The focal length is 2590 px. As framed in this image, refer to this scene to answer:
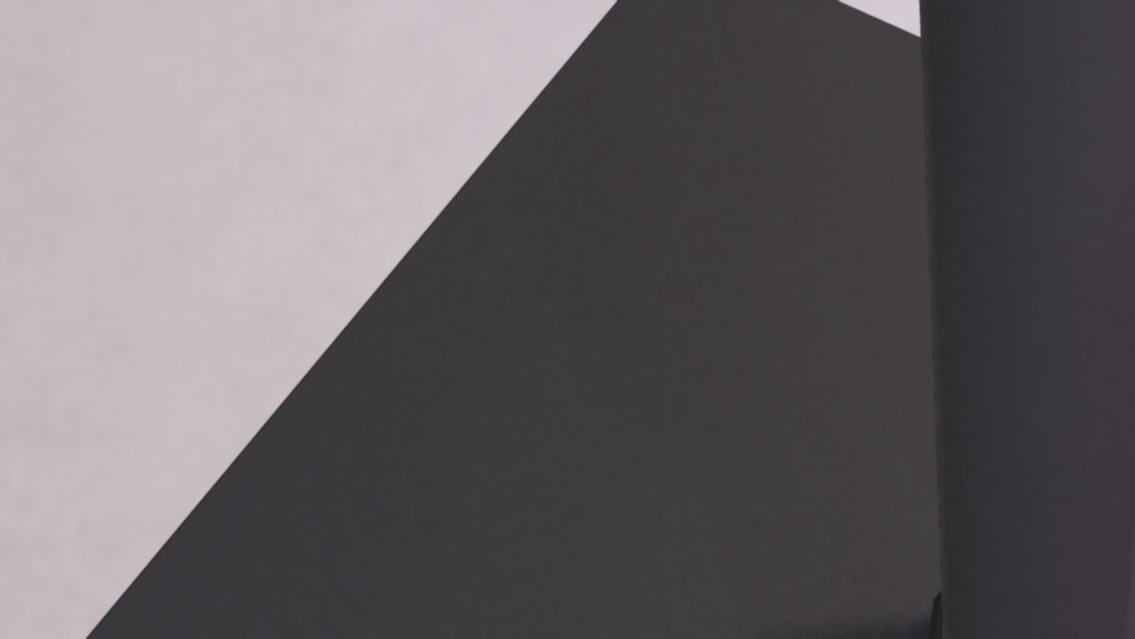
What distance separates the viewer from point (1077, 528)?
56.9 cm

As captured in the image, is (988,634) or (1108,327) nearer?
(1108,327)

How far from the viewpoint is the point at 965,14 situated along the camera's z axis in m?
0.454

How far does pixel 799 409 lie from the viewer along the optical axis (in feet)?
3.227

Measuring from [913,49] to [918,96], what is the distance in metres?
0.026

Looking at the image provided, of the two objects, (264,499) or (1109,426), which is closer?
(1109,426)

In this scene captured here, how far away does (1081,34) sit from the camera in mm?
445

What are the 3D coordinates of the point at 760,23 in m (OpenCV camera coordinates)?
(0.082, -0.125, 1.098)

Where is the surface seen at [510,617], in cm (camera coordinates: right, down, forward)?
(-2.1, 10.7, 93.1)

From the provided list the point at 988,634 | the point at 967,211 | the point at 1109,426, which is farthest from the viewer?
the point at 988,634

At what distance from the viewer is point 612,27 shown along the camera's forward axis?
109.7 cm

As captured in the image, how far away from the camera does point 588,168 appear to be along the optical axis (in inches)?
41.43

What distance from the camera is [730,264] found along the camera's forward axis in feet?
3.358

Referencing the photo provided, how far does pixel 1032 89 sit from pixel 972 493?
14.2cm

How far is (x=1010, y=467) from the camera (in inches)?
21.89

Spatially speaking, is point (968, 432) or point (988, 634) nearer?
point (968, 432)

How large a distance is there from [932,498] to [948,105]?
0.496 metres

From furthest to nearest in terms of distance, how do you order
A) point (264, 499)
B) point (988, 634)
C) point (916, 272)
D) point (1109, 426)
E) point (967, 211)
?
point (916, 272), point (264, 499), point (988, 634), point (1109, 426), point (967, 211)

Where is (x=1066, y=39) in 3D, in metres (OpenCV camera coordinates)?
(0.086, -0.048, 0.446)

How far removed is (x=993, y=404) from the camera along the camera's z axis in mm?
541

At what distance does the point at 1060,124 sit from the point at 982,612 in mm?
180

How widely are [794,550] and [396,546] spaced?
14.5 centimetres

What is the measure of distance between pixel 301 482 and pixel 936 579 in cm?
23.7
